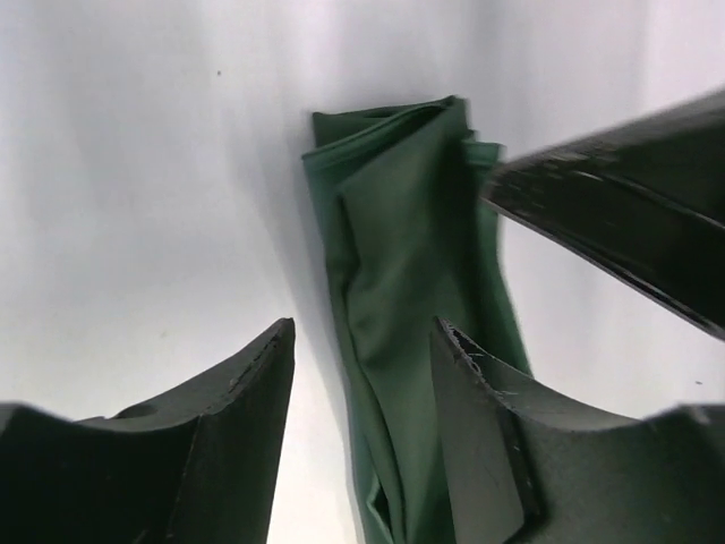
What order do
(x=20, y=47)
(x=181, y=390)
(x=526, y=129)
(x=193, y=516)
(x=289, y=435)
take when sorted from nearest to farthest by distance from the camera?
(x=193, y=516) < (x=181, y=390) < (x=20, y=47) < (x=289, y=435) < (x=526, y=129)

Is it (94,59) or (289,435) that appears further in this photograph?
(289,435)

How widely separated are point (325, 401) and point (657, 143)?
0.169 m

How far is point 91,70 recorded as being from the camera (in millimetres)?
152

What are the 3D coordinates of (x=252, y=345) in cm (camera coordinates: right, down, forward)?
(-3.1, 1.9, 11.9)

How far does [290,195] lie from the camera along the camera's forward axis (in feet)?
0.622

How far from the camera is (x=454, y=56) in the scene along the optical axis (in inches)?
8.24

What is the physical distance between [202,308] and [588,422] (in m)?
0.156

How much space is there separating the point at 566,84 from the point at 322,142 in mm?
147

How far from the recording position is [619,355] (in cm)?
30.5

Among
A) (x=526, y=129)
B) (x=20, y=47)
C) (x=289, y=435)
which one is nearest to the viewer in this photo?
(x=20, y=47)

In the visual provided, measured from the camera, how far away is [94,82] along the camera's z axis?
15.3 centimetres

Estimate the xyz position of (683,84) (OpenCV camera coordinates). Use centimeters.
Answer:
(20.2, -12.2, 27.9)

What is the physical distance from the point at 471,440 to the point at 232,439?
4.6 centimetres

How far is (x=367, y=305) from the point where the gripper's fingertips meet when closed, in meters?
0.055

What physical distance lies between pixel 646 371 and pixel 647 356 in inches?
0.48

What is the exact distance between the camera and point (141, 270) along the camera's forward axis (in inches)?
6.73

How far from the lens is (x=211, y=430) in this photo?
6.7 centimetres

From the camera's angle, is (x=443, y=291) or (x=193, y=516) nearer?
(x=193, y=516)

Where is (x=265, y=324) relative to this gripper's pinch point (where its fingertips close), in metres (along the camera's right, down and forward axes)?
(-0.043, 0.004, 0.047)

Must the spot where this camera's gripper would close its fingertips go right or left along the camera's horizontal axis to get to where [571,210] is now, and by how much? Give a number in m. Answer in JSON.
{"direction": "right", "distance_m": 0.063}

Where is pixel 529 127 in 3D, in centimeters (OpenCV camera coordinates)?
(8.7, -7.9, 23.6)

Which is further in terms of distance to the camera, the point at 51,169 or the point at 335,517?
the point at 335,517

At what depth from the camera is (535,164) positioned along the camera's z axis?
134mm

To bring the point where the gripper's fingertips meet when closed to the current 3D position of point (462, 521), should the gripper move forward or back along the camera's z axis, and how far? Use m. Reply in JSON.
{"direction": "back", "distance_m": 0.052}

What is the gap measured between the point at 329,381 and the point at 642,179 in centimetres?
15.4

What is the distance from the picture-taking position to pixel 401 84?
0.201 m
